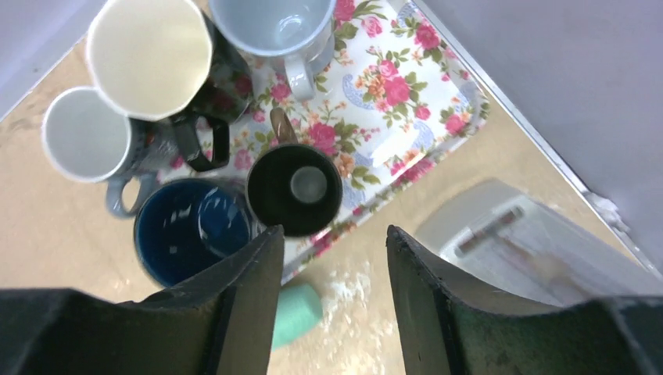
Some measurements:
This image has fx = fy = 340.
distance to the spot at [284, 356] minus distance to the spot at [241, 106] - 2.1 inches
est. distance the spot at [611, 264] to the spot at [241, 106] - 10.4 inches
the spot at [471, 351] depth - 2.3 inches
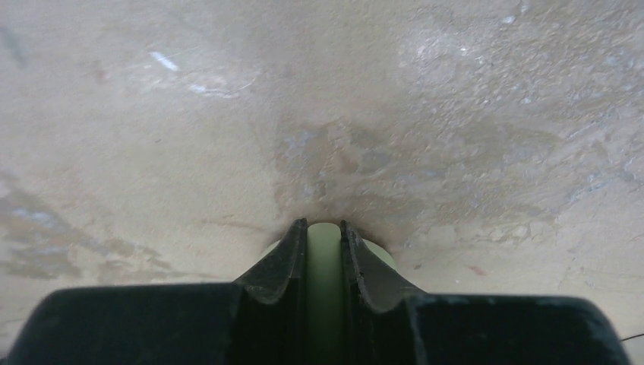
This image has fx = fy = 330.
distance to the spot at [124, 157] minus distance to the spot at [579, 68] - 1.5 inches
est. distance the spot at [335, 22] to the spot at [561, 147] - 4.1 inches
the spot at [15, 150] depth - 5.8 inches
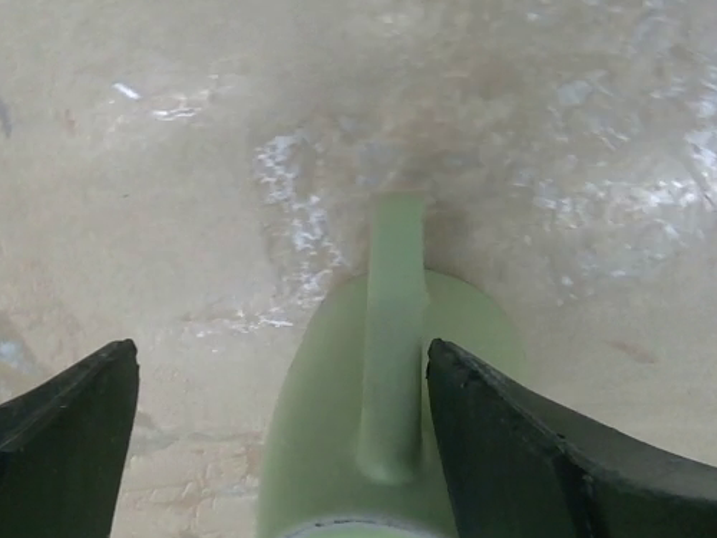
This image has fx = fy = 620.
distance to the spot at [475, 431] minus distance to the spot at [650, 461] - 1.3 inches
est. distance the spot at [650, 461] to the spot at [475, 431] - 1.4 inches
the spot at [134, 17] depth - 7.7 inches
